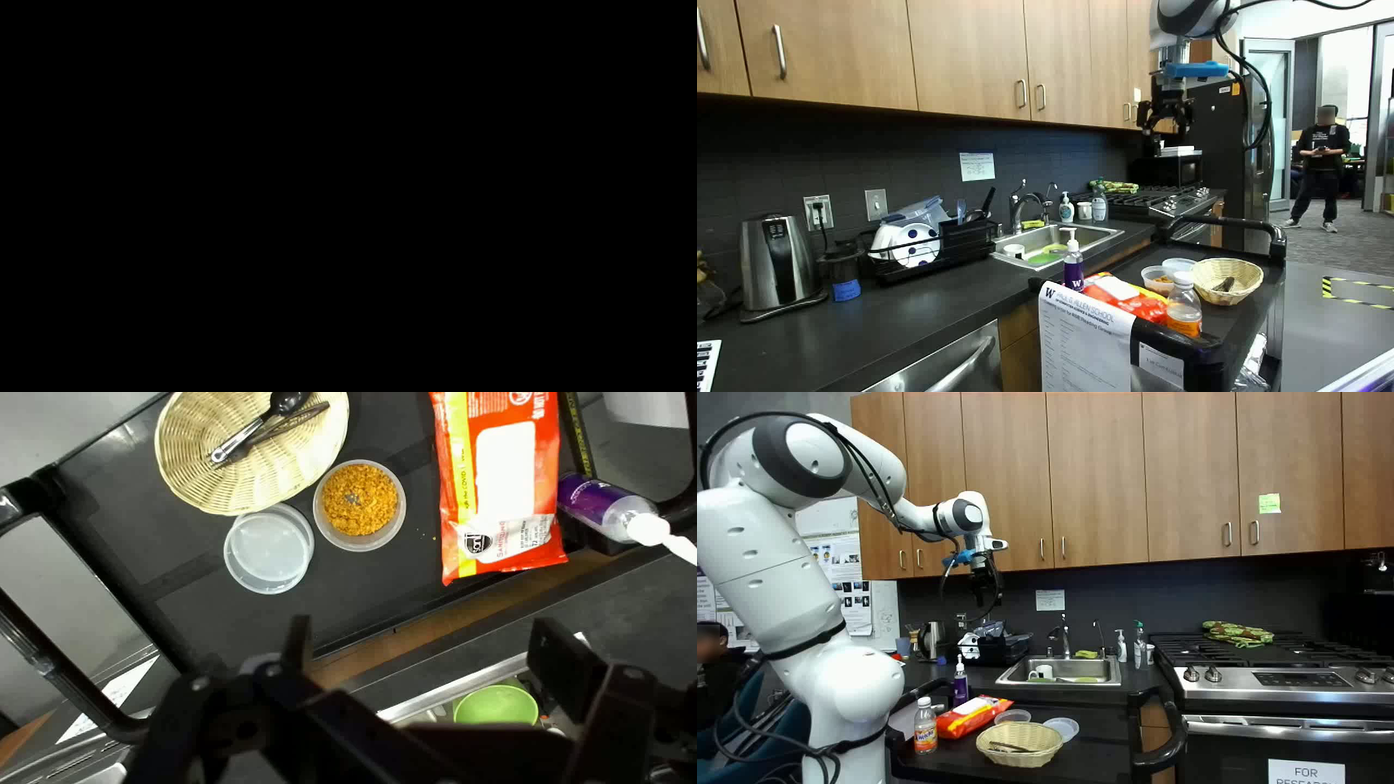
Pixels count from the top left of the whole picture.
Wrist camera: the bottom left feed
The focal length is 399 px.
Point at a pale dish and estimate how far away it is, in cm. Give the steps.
Location: (270, 549)
Endpoints: (225, 565), (314, 537)
Apparent size = √((314 − 225)² + (565 − 537)²) = 93 px
Actual size ≈ 13.4 cm
Depth = focal length × actual size / apparent size = 399 × 13.4 / 93 = 57.5 cm
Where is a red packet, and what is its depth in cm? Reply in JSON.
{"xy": [503, 484], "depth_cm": 46.8}
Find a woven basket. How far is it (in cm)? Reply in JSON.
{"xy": [283, 474], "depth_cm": 50.7}
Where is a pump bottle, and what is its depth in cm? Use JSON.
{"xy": [598, 503], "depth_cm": 41.4}
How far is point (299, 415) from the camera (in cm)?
48.3
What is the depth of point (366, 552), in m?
0.571
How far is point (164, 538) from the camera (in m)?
0.568
